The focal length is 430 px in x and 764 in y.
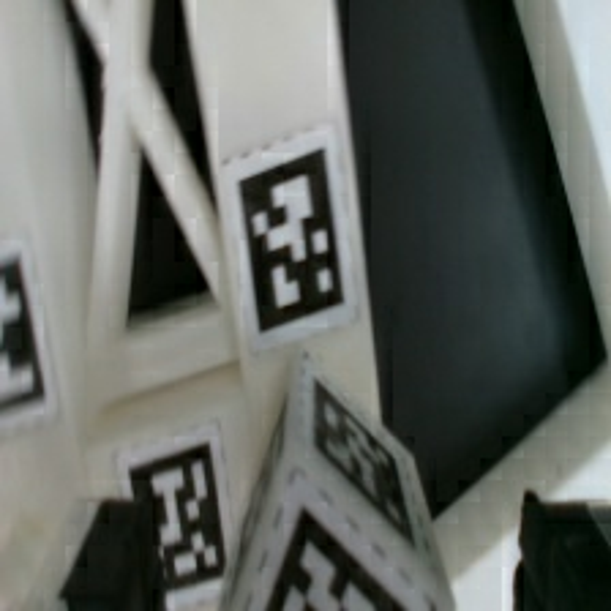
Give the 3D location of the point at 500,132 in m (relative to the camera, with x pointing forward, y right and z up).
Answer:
(0.186, 0.082, 0.041)

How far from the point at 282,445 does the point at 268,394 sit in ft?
0.088

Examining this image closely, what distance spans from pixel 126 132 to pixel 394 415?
139mm

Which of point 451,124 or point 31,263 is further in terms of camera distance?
point 451,124

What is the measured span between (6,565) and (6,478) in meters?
0.015

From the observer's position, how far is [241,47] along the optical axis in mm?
88

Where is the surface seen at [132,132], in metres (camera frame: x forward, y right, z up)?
(0.102, -0.042, 0.023)

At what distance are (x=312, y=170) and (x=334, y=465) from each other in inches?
1.46

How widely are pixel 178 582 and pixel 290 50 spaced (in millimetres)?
73

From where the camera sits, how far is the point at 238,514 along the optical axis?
3.96 inches

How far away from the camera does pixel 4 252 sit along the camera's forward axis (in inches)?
3.72

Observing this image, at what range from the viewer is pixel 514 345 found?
0.644ft

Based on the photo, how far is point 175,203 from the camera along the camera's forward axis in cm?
10.0

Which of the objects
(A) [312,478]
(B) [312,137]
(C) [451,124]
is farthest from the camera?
(C) [451,124]

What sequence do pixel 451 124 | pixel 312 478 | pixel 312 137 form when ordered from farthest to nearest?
pixel 451 124 → pixel 312 137 → pixel 312 478

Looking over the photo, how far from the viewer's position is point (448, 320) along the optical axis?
195 mm

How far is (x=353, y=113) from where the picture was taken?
18.4 centimetres

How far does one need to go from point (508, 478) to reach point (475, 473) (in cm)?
1.5

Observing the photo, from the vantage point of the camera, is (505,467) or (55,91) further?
(505,467)

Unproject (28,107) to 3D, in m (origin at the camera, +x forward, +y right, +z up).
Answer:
(0.095, -0.062, 0.024)

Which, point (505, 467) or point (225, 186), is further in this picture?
point (505, 467)

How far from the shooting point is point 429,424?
200mm

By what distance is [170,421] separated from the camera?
0.099m
